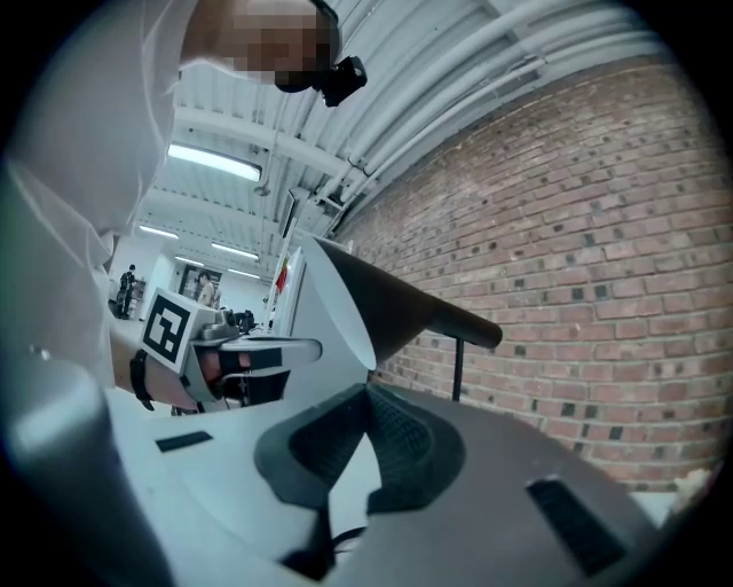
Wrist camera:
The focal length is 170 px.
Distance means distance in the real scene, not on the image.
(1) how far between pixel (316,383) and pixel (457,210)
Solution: I get 1.167 m.
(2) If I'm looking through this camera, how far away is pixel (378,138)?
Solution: I'd estimate 1.172 m.
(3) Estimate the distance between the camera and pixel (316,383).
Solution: 0.819 m or so.
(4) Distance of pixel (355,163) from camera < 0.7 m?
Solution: No
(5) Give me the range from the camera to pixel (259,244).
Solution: The camera is 3.944 m from pixel (259,244).
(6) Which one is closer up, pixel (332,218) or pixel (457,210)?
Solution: Pixel (457,210) sits closer.
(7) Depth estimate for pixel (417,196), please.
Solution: Maybe 1.108 m.
